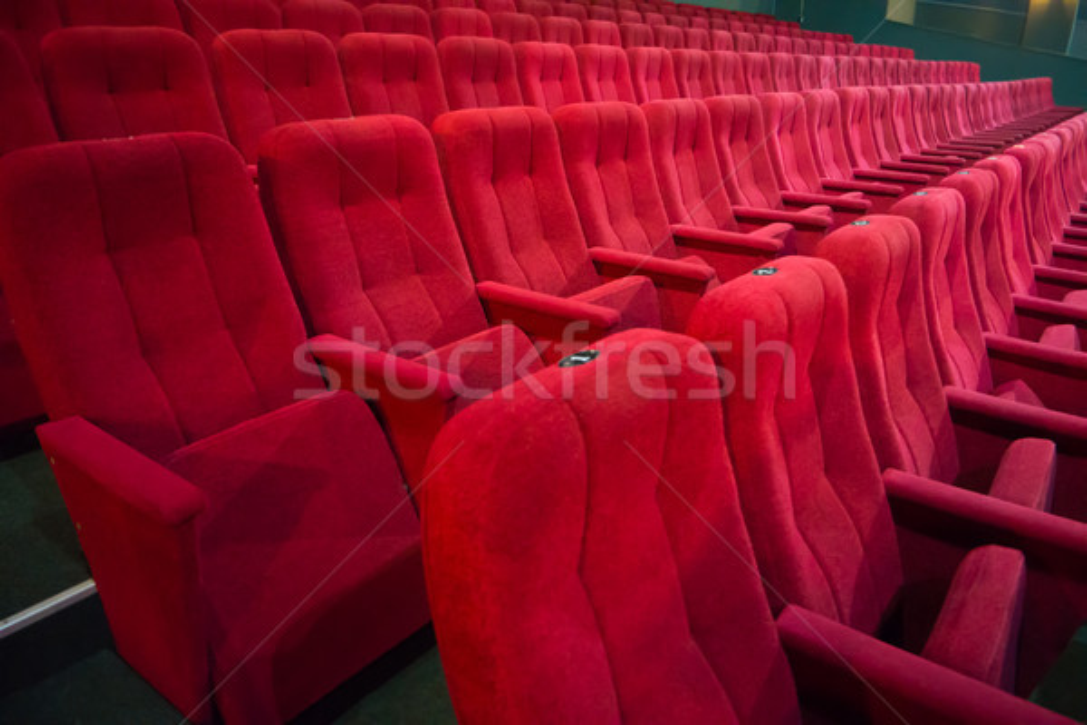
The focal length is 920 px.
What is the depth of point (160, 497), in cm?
135.2
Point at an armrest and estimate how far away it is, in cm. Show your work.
Location: (136, 555)
Edge pixels: (86, 421), (202, 715)
Size in the image = √((202 - 86)² + (715 - 421)²) = 316 px
Physical size ≈ 50.7 cm
Distance from the camera = focal length · physical size / size in the image = 920 · 50.7 / 316 = 147.6 cm
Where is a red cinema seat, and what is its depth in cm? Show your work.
Location: (383, 272)
Edge pixels: (314, 124), (452, 414)
Size in the image = √((452 - 314)² + (414 - 124)²) = 321 px
Physical size ≈ 77.7 cm
Distance from the camera = focal length · physical size / size in the image = 920 · 77.7 / 321 = 222.7 cm
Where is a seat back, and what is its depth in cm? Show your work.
Location: (801, 439)
Edge pixels: (761, 269), (848, 624)
Size in the image = √((848 - 761)² + (624 - 269)²) = 366 px
Physical size ≈ 57.2 cm
Distance from the camera = focal length · physical size / size in the image = 920 · 57.2 / 366 = 143.8 cm
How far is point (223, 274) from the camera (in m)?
1.935
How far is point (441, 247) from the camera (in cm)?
242.1
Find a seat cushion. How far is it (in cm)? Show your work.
Location: (982, 617)
Edge pixels: (968, 675), (999, 546)
Size in the image = √((999 - 968)² + (675 - 546)²) = 133 px
Physical size ≈ 19.5 cm
Distance from the camera = focal length · physical size / size in the image = 920 · 19.5 / 133 = 134.9 cm
